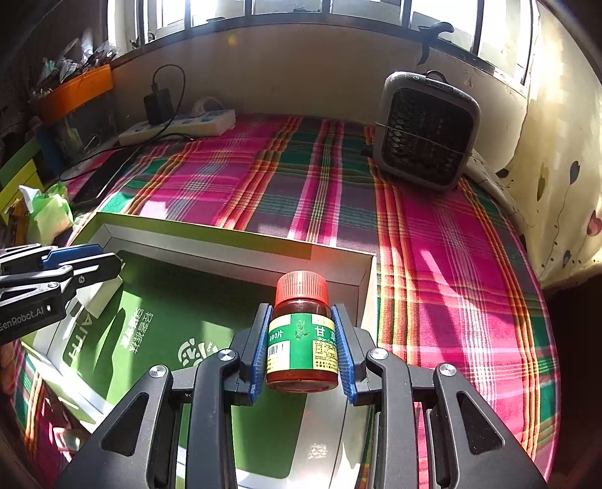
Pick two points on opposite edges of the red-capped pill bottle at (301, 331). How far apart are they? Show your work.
Physical size ≈ 2.9 cm
Edge pixels: (268, 331), (335, 331)
Size in the image = 335 - 268 = 67 px
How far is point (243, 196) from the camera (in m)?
0.217
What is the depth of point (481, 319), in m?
0.138
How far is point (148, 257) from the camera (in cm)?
16.3
